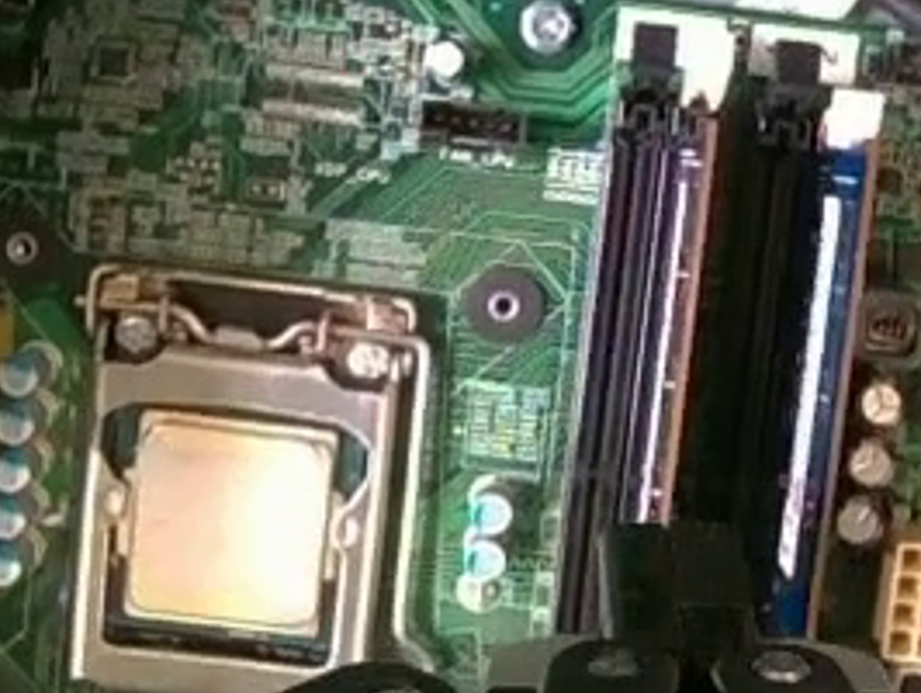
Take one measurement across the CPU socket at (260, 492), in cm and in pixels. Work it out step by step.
True span ≈ 5.1 cm
Opposite edges: (86, 484), (421, 500)
Span in pixels = √((421 − 86)² + (500 − 484)²) = 335 px
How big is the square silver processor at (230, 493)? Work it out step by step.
True span ≈ 3.3 cm
Opposite edges: (217, 626), (238, 419)
Span in pixels = √((238 − 217)² + (626 − 419)²) = 208 px
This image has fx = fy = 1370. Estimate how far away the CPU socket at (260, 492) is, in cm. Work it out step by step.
Depth = focal length × true span ÷ span in pixels = 1370 × 5.1 ÷ 335 = 20.9 cm
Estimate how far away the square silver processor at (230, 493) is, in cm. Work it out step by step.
Depth = focal length × true span ÷ span in pixels = 1370 × 3.3 ÷ 208 = 21.7 cm
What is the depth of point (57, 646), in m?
0.214
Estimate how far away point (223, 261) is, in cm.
21.1
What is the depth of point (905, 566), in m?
0.205
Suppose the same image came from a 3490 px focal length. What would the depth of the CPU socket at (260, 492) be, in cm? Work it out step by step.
Depth = focal length × true span ÷ span in pixels = 3490 × 5.1 ÷ 335 = 53.1 cm
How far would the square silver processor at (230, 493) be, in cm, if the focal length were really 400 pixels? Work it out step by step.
Depth = focal length × true span ÷ span in pixels = 400 × 3.3 ÷ 208 = 6.3 cm
